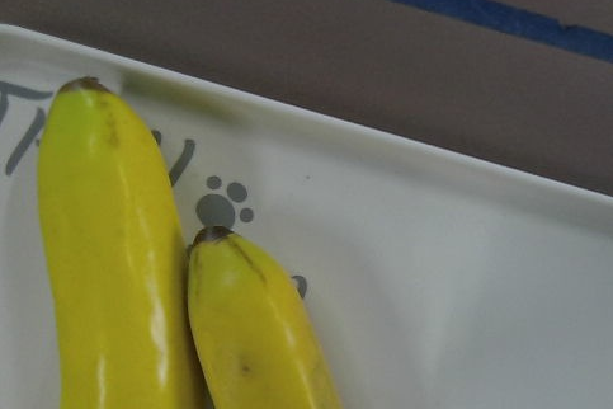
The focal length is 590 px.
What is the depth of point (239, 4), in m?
0.21
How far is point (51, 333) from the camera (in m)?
0.20
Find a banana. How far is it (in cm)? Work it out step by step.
Position in the image: (132, 382)
Edge pixels: (53, 296), (184, 292)
Apparent size = sqrt((184 - 53)^2 + (296 - 292)^2) = 131 px
Real size: about 3.7 cm
Distance from the camera = focal length * real size / apparent size = 590 * 3.7 / 131 = 16.7 cm
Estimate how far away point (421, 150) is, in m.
0.20
